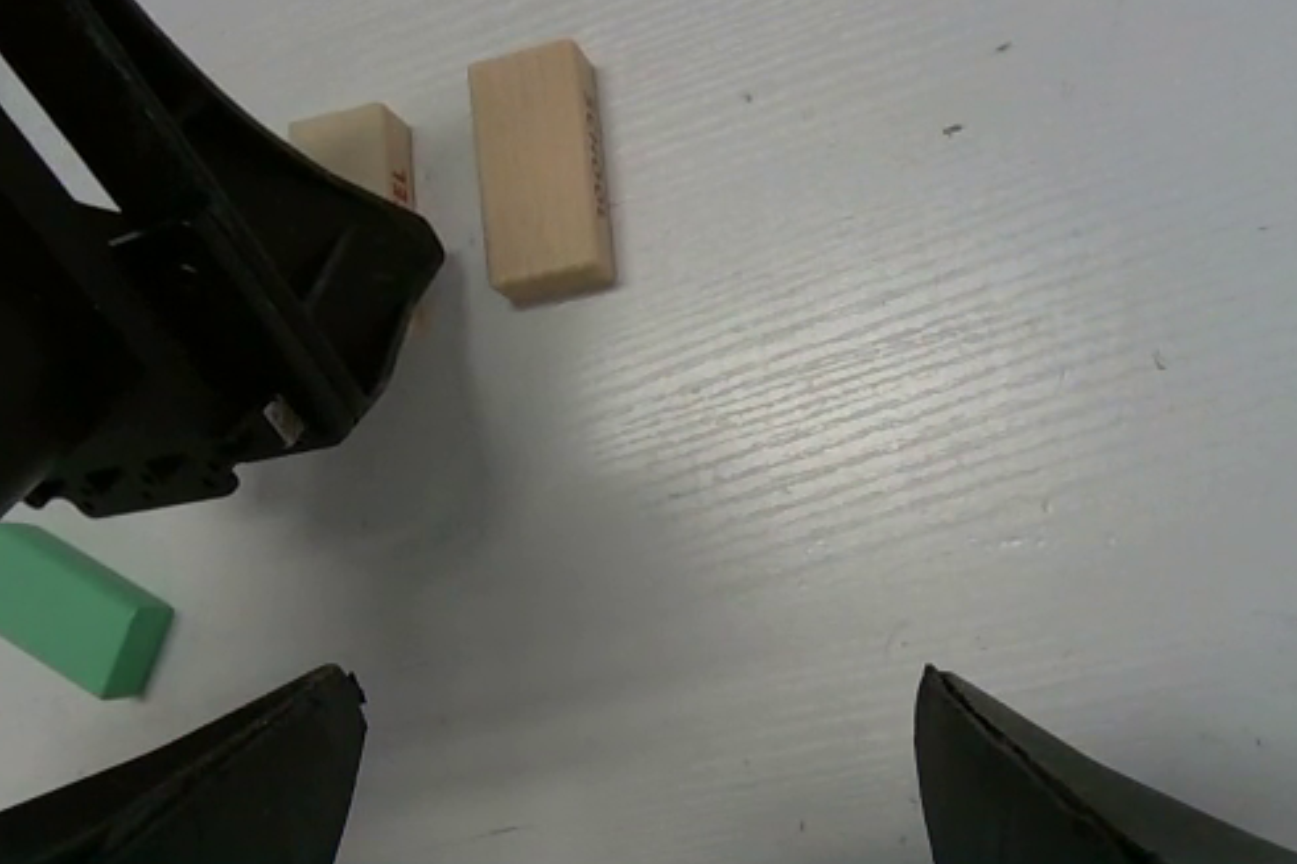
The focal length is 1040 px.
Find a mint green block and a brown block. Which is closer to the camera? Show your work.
Mint green block: at (40, 593), depth ≈ 29.9 cm
Brown block: at (534, 96), depth ≈ 25.9 cm
Depths: 25.9 < 29.9
Closer: brown block
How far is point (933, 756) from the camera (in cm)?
14.0
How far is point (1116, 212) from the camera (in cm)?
23.5
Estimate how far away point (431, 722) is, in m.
0.28
